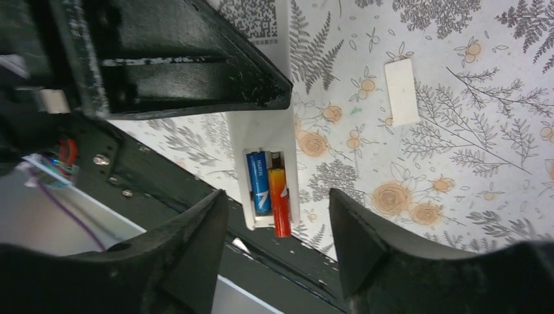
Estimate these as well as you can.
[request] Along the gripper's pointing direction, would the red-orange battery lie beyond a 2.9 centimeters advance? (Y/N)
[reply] N
